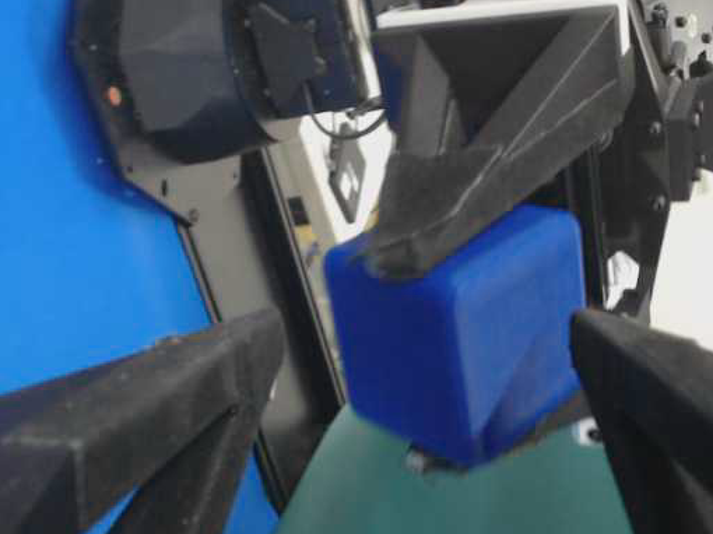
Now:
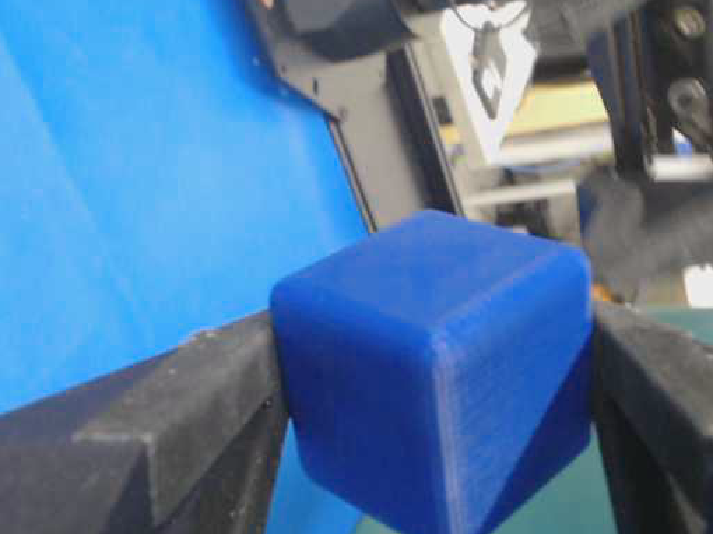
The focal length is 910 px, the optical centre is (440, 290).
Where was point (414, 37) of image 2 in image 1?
[271, 139]
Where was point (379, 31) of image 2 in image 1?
[234, 133]
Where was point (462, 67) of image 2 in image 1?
[319, 169]
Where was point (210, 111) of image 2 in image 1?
[45, 211]
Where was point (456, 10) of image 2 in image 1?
[314, 117]
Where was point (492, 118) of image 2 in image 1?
[349, 219]
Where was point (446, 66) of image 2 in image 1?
[303, 167]
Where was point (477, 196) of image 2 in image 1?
hidden
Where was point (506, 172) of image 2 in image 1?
hidden
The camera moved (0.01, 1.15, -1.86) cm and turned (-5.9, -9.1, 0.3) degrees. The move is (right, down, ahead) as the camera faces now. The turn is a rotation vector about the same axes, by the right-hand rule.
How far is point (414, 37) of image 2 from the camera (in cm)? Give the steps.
Same point in image 1: (271, 139)
Lens distortion: small
Corrected for the turn = (271, 139) rotated by (5.9, 9.1, -0.3) degrees = (414, 44)
Parallax in y = 44 − 37 = 7 px, too small to triangulate
Estimated depth ≈ 61.4 cm
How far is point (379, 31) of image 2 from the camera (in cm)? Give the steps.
Same point in image 1: (234, 133)
Lens distortion: small
Corrected for the turn = (234, 133) rotated by (5.9, 9.1, -0.3) degrees = (378, 40)
Parallax in y = 40 − 31 = 9 px, too small to triangulate
Estimated depth ≈ 60.4 cm
